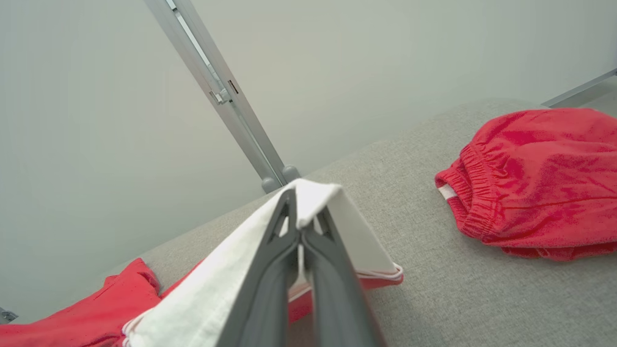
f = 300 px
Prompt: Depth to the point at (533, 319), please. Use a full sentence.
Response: Looking through the camera, the point at (533, 319) is about 205 mm away.

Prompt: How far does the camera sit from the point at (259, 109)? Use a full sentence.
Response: The z-distance from the camera to the point at (259, 109) is 649 mm.

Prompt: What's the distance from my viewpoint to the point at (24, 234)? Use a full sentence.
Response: The depth of the point at (24, 234) is 679 mm.

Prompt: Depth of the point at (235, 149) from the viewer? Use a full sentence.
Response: From the lens, the point at (235, 149) is about 652 mm away.

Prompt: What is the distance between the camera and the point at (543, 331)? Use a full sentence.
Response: The distance from the camera to the point at (543, 331) is 197 mm.

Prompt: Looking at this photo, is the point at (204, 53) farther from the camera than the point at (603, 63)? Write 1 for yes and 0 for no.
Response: 0

